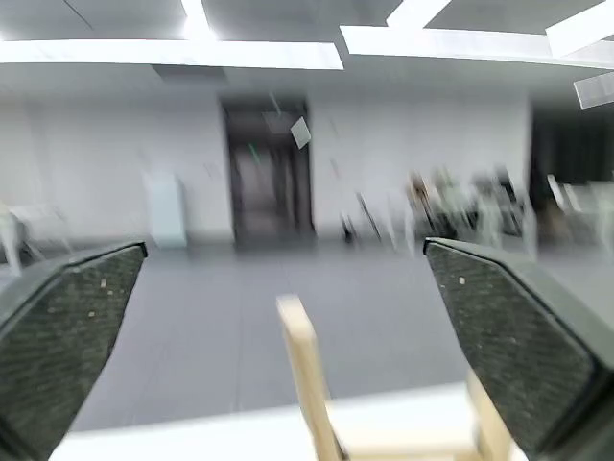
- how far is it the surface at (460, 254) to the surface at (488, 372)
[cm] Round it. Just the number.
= 3
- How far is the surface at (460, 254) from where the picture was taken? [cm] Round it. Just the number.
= 8
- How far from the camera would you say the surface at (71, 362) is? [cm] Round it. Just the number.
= 6
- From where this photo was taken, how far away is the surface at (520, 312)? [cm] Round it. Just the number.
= 6
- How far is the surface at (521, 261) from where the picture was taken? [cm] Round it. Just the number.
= 7
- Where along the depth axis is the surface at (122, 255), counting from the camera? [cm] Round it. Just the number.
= 9
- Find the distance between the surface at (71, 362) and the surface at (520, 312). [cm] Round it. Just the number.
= 10
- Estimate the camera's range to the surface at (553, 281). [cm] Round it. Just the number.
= 6
